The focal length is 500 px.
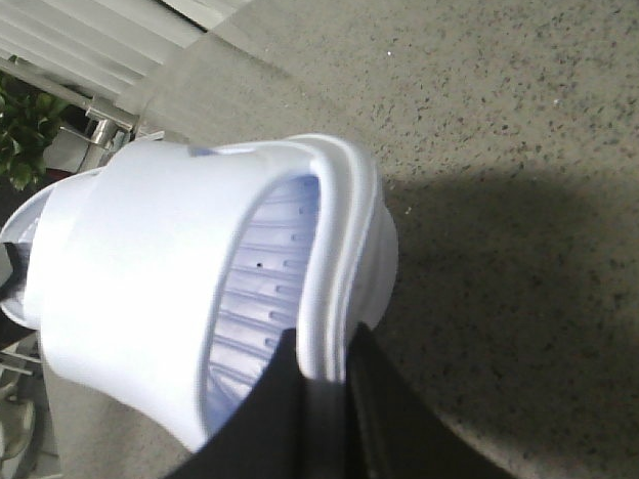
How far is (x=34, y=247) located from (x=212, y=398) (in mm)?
151

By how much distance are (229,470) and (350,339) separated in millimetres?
43

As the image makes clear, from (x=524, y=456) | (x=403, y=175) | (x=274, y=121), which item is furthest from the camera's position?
(x=274, y=121)

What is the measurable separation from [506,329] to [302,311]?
0.416 ft

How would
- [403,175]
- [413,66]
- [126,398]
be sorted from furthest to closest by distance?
[413,66] → [403,175] → [126,398]

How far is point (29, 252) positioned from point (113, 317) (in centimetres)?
17.9

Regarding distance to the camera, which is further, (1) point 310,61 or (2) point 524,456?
(1) point 310,61

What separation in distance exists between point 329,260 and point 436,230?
0.155 meters

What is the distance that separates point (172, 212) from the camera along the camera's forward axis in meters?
0.145

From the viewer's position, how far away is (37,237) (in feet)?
0.781

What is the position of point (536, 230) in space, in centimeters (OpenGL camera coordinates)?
(8.5, 0.3, -19.8)

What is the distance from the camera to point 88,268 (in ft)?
0.514

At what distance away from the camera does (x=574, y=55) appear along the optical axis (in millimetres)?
213

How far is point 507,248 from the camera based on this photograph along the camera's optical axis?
0.205m

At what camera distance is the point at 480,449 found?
0.184 m

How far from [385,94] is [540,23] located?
105 mm

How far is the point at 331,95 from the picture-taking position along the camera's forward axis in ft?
1.249

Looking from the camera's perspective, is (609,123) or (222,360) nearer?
(222,360)

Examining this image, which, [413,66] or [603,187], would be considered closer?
[603,187]

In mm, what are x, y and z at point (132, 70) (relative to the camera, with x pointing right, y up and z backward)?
(-435, 395, -1175)

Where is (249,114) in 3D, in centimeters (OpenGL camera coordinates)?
(-7.2, 12.8, -51.1)

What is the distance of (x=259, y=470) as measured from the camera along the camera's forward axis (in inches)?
2.53

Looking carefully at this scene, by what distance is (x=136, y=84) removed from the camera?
4.062 ft
